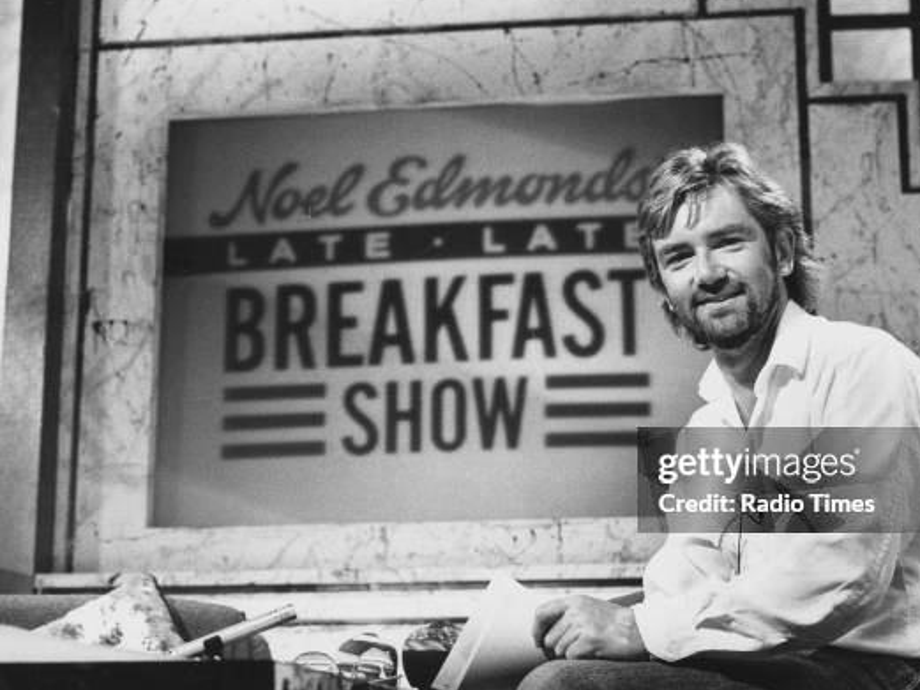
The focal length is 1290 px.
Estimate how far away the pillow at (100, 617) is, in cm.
267.6
